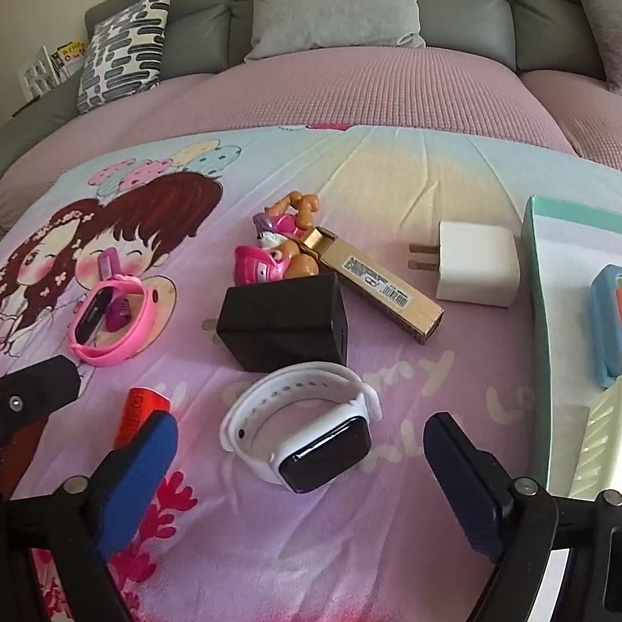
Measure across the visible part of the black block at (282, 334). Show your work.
Actual size ≈ 3.7 cm
Endpoints: (277, 282), (285, 366)
Size in pixels = √((285 - 277)² + (366 - 282)²) = 84 px
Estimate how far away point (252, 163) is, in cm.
28.4
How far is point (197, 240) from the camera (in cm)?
23.2
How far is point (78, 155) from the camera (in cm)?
58.8
